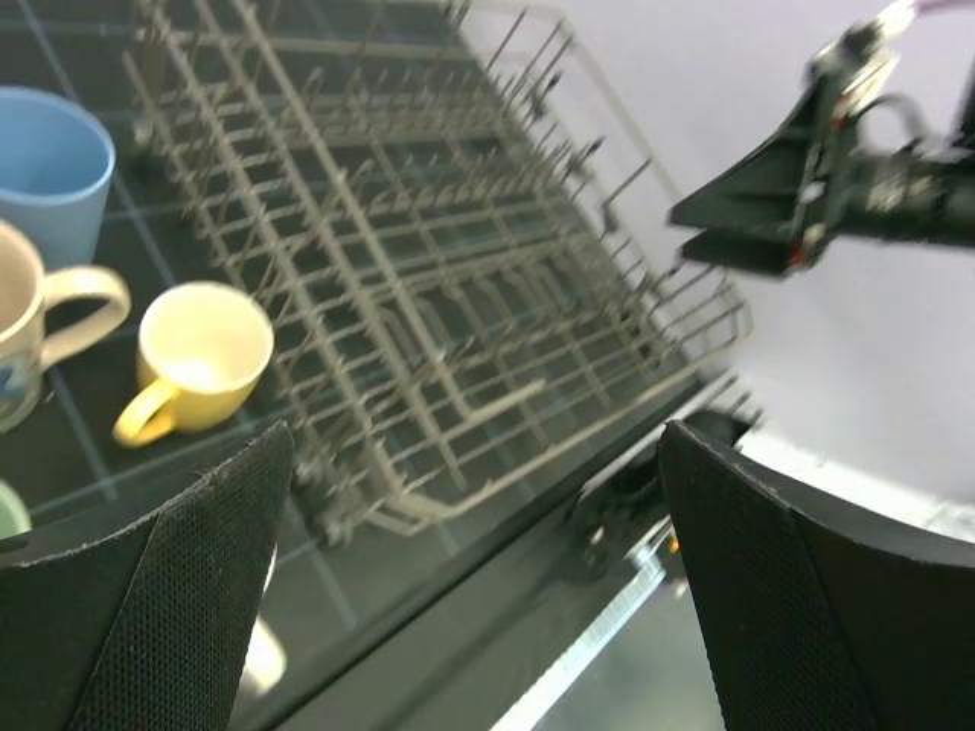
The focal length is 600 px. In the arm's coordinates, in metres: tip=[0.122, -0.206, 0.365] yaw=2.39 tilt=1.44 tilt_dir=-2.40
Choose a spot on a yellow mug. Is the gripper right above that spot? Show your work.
Yellow mug: at (200, 367)
Where the gripper would land: (233, 626)
Error right in the picture ≈ -0.064 m
Error up in the picture ≈ 0.172 m
Picture right, in the arm's axes = (cos(yaw), sin(yaw)) = (cos(2.39), sin(2.39)) = (-0.731, 0.683)
Picture up, in the arm's axes = (-sin(yaw), cos(yaw)) = (-0.683, -0.731)
Move = error right × picture right + error up × picture up = -0.064 × (-0.731, 0.683) + 0.172 × (-0.683, -0.731) = (-0.071, -0.169) m
Goal = tip + move = (0.122, -0.206) + (-0.071, -0.169) = (0.051, -0.375) m
Length of the move = √((-0.071)² + (-0.169)²) = 0.183 m
Lined up (within 0.02 m)? 0.183 ≥ 0.02, so no
